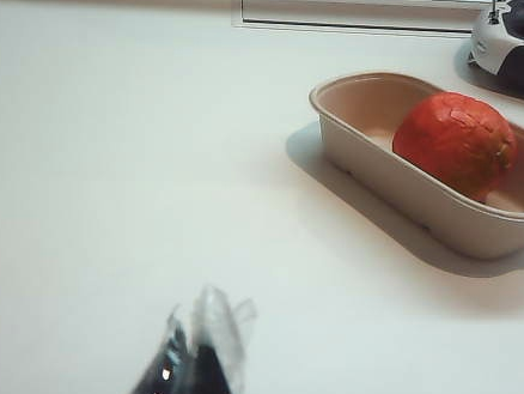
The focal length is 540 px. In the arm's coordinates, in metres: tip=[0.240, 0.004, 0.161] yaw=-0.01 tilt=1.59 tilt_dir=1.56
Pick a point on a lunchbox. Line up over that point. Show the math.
Lunchbox: pixel (363, 108)
Spot straight below the gripper: below the picture
Error right in the picture ≈ 0.111 m
Error up in the picture ≈ 0.340 m
Picture right, in the arm's axes = (cos(yaw), sin(yaw)) = (cos(-0.01), sin(-0.01)) = (1.000, -0.010)
Picture up, in the arm's axes = (-sin(yaw), cos(yaw)) = (0.010, 1.000)
Move = error right * picture right + error up * picture up = 0.111 * (1.000, -0.010) + 0.340 * (0.010, 1.000) = (0.114, 0.339) m
Target = tip + move = (0.240, 0.004) + (0.114, 0.339) = (0.354, 0.343) m
Distance to move = sqrt(0.114^2 + 0.339^2) = 0.358 m
Lined up to begin with (within 0.02 m)? 0.358 >= 0.02, so no
